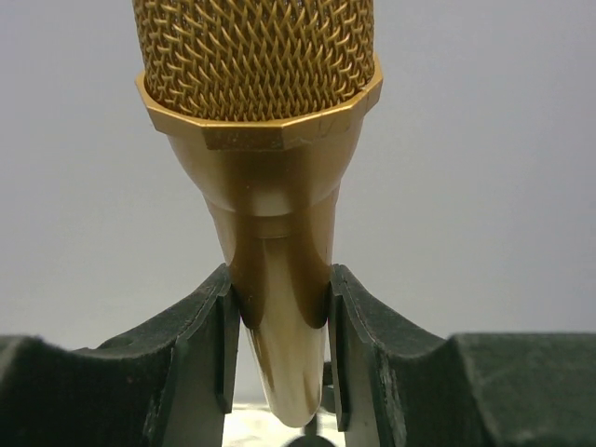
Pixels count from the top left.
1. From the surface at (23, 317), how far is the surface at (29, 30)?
Around 41.7 cm.
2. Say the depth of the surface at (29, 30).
Around 35.7 cm.
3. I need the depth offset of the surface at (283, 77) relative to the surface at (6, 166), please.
Around -35.8 cm.
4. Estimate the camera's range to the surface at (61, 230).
Around 47.6 cm.
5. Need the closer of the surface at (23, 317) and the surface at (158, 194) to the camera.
The surface at (158, 194).
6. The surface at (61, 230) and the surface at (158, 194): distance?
Around 14.8 cm.
